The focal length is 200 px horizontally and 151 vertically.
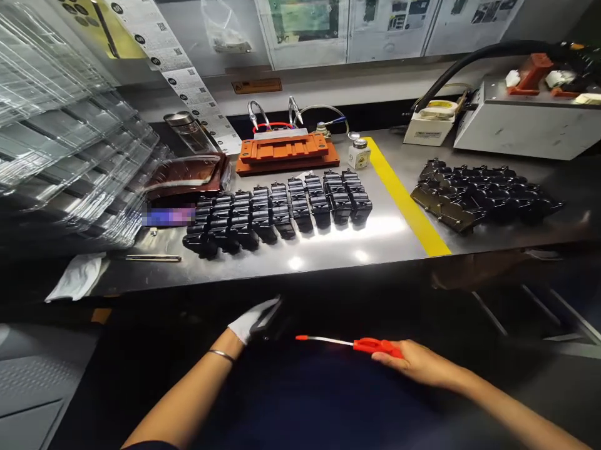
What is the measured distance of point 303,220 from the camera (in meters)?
0.452

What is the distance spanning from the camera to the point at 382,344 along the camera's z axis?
1.074ft

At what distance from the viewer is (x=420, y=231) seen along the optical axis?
16.96 inches

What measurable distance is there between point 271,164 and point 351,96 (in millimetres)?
391

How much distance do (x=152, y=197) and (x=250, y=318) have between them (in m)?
0.502

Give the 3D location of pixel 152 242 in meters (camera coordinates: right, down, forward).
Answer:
(-0.402, 0.063, 0.584)

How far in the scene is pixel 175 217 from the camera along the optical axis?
559 millimetres

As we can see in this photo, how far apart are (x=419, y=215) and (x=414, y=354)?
36.0 centimetres

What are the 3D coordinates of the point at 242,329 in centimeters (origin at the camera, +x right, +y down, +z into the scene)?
(-12.4, 30.2, 45.1)

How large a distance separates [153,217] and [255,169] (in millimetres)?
331

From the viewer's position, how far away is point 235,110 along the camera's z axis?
2.223 feet

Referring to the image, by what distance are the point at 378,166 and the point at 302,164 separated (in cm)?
24.3

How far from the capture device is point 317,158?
620 millimetres

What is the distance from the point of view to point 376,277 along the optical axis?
1309 millimetres

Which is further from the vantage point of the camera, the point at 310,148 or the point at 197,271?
the point at 310,148

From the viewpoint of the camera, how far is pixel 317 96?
0.617 meters

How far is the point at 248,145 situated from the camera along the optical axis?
24.62 inches

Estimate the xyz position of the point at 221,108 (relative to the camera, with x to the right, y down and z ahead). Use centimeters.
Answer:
(-25.6, -51.1, 66.6)

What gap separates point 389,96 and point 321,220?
601mm
